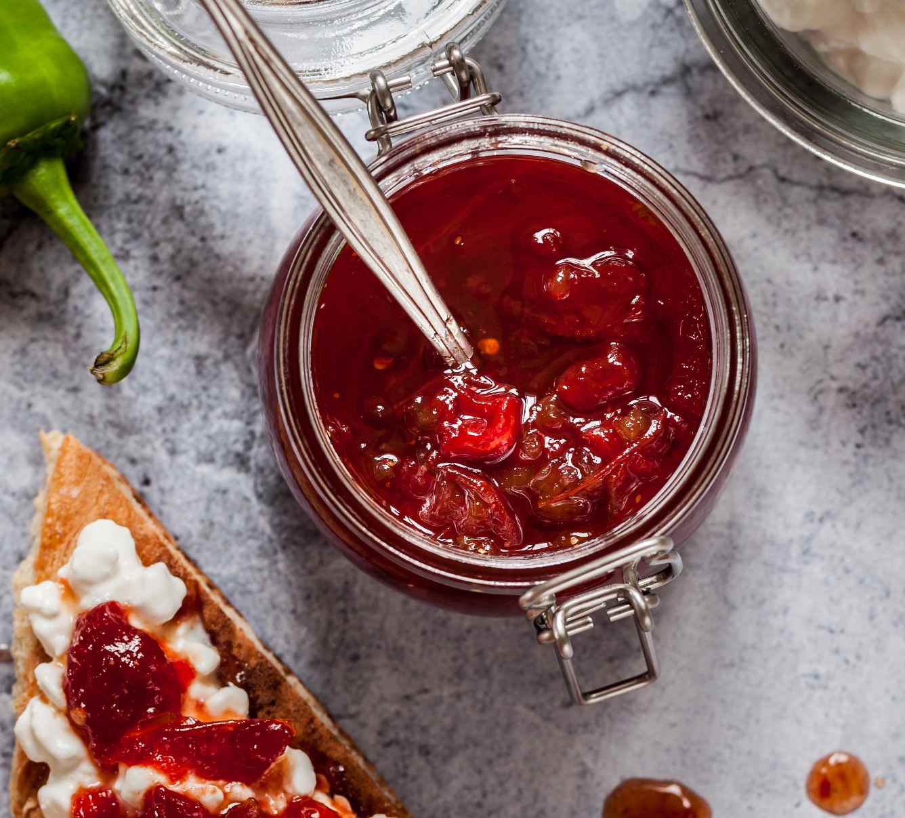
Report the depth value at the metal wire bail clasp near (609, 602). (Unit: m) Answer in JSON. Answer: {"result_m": 0.260}
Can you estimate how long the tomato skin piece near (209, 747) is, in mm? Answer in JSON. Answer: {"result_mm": 28}
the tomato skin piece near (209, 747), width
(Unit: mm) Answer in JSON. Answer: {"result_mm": 10}
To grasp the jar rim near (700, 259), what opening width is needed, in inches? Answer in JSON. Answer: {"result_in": 2.9}
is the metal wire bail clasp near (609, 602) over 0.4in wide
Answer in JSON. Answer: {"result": true}
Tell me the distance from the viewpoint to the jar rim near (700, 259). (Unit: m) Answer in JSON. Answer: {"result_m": 0.254}
